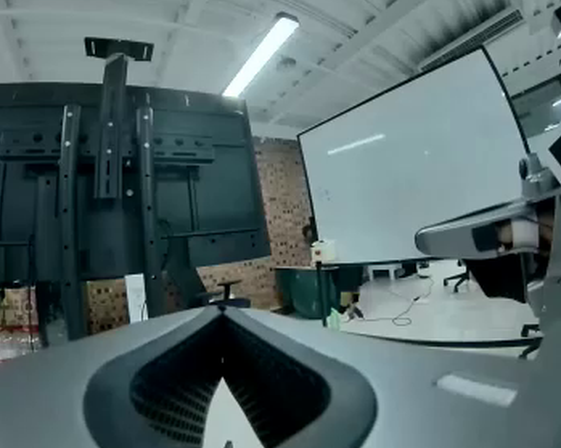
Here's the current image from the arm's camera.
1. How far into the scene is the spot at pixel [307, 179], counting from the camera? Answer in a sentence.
The estimated depth of the spot at pixel [307, 179] from the camera is 1.61 m.
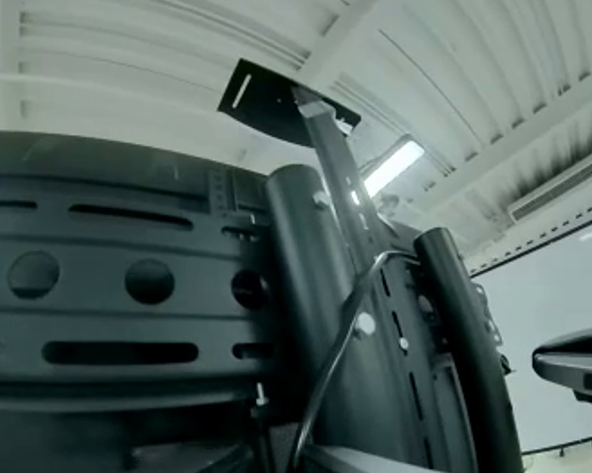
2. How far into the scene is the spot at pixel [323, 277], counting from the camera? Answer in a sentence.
The estimated depth of the spot at pixel [323, 277] from the camera is 0.16 m.
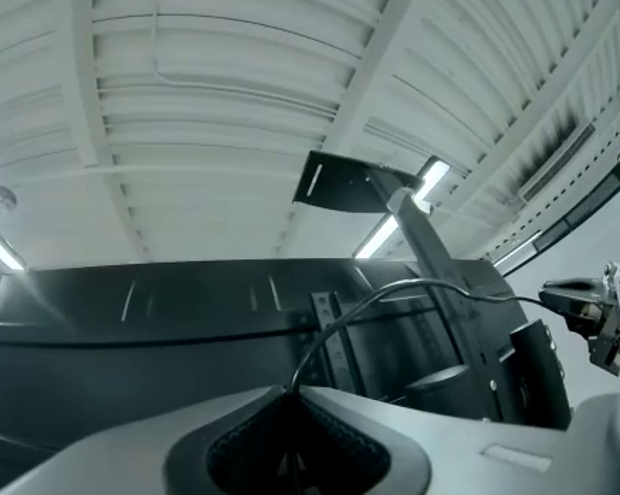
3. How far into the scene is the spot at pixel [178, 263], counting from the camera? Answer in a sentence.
The estimated depth of the spot at pixel [178, 263] from the camera is 0.27 m.
